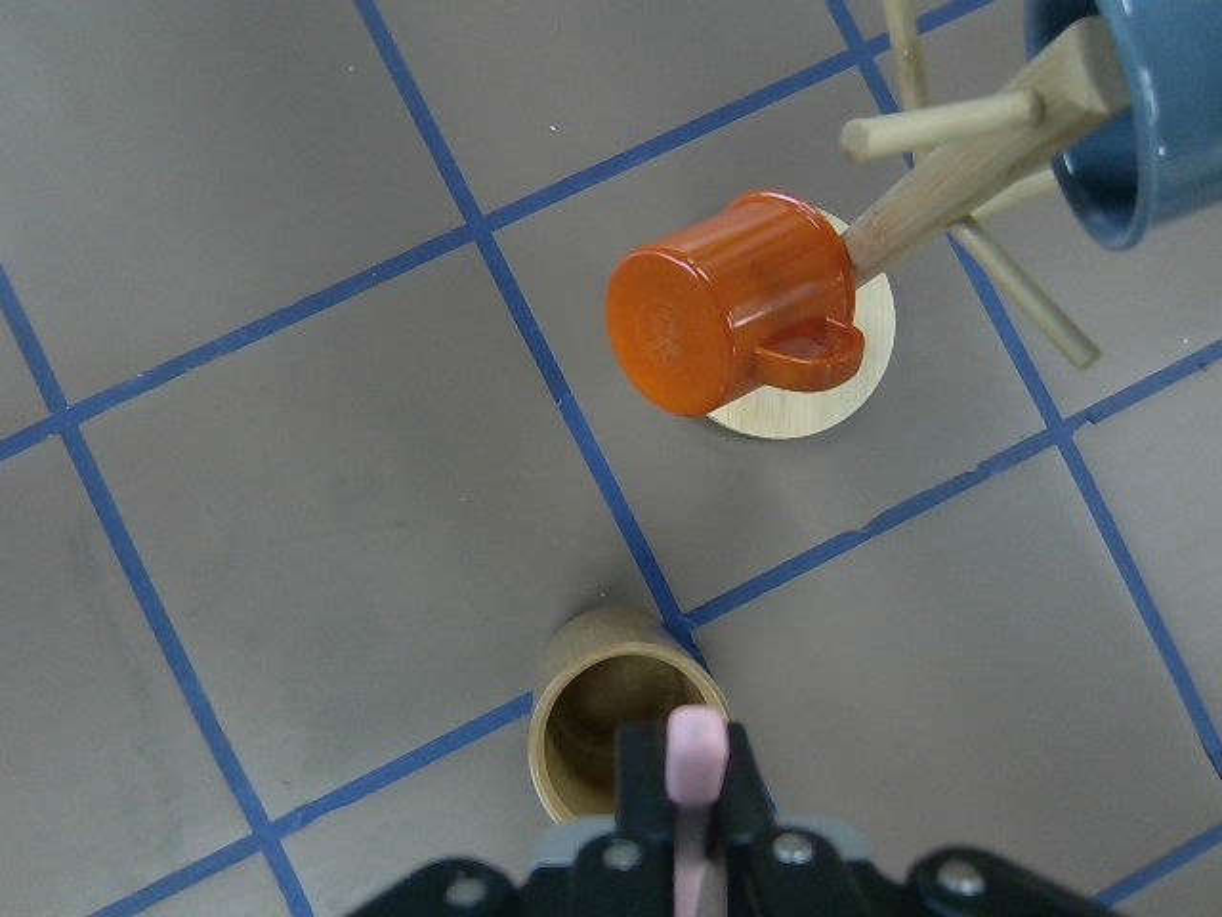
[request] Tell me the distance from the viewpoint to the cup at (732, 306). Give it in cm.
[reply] approx. 30.4 cm
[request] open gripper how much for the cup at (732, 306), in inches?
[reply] approx. 3.6 in
